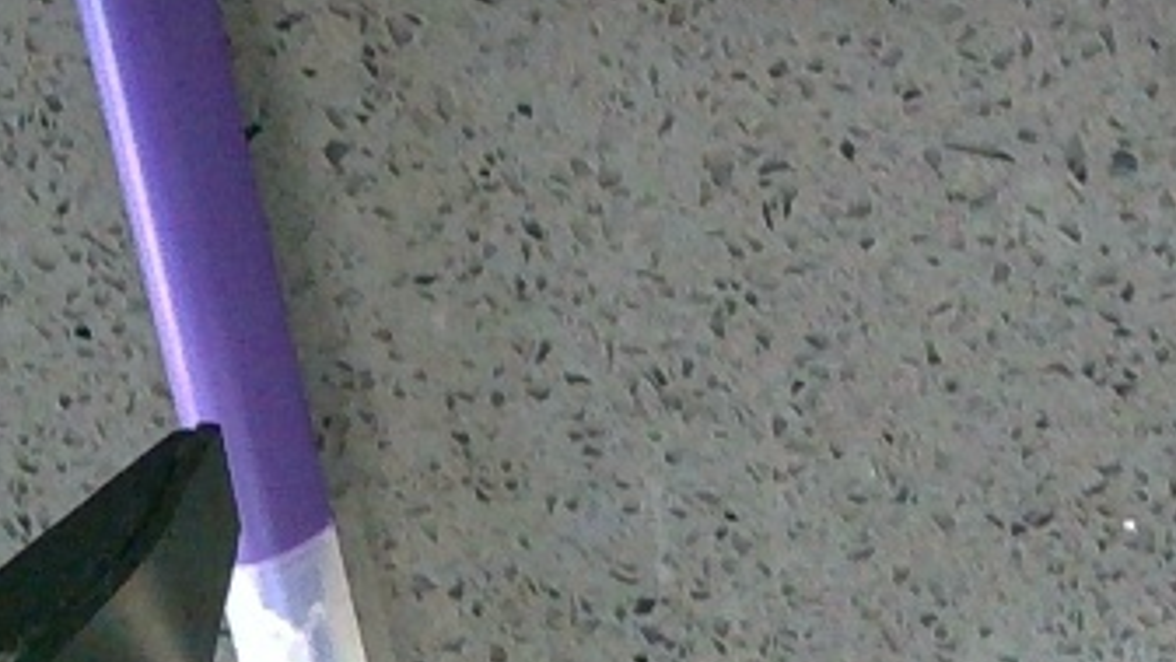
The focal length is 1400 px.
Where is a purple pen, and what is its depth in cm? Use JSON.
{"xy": [183, 204], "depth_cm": 16.3}
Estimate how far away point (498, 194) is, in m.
0.172
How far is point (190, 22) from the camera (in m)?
0.162
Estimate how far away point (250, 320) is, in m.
0.167
